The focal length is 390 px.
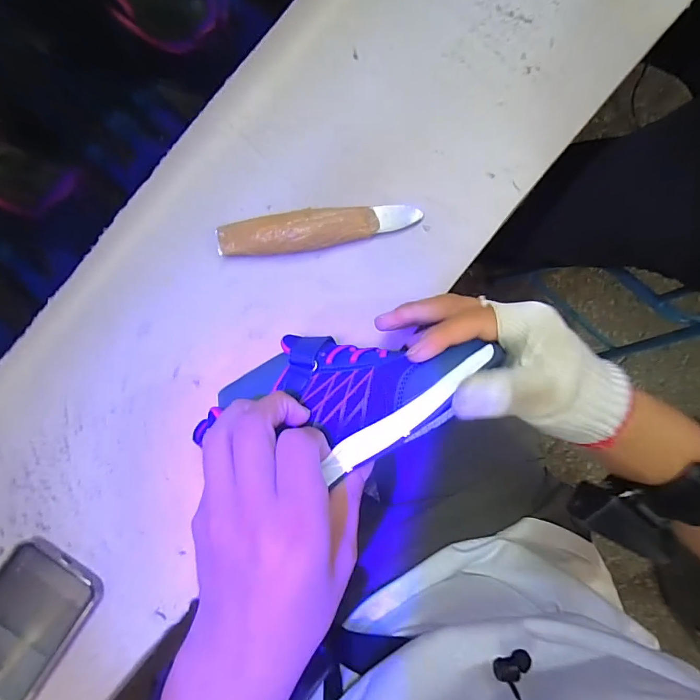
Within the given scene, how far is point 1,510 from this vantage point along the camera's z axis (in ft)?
1.07

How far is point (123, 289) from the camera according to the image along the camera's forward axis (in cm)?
33.0

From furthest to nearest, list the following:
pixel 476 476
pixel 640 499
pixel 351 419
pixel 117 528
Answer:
pixel 476 476 > pixel 117 528 > pixel 640 499 > pixel 351 419

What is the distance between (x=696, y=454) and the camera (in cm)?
25.2

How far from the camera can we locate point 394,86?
33.4 centimetres

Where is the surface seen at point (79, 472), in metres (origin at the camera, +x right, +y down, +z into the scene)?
(-0.228, 0.103, 0.328)

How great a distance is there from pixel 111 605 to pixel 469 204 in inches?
17.69

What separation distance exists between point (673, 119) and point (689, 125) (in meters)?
0.02

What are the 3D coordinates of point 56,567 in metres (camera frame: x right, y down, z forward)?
(-0.241, 0.178, 0.320)

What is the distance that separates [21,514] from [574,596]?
480 millimetres

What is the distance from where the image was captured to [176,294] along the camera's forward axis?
32.9 centimetres

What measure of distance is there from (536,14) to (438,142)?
0.14 meters

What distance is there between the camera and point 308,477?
205mm

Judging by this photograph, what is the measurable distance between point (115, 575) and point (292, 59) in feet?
1.51

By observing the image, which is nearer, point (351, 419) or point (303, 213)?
point (351, 419)

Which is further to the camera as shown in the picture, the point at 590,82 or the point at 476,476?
the point at 476,476

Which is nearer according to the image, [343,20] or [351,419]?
[351,419]

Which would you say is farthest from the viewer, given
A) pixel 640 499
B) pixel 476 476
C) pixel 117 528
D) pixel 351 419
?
pixel 476 476

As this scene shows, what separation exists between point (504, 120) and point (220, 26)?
0.855ft

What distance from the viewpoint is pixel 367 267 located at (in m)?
0.33

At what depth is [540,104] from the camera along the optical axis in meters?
0.33

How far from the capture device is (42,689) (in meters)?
0.32

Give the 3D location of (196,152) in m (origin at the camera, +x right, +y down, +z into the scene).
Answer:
(-0.133, -0.171, 0.336)
